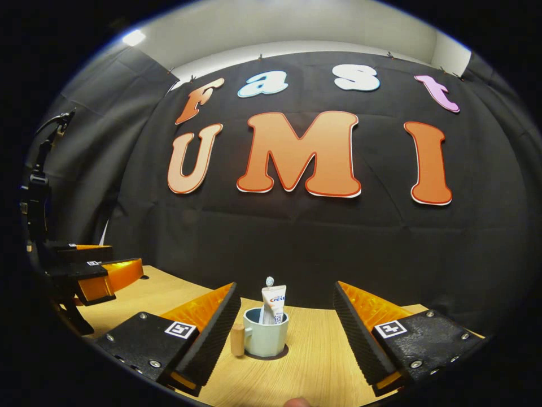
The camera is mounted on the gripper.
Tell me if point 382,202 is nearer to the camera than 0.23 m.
no
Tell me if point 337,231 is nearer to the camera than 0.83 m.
yes
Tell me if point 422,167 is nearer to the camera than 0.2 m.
no
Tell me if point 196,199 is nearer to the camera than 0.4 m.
no
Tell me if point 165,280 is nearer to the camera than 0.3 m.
no
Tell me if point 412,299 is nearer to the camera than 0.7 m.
yes
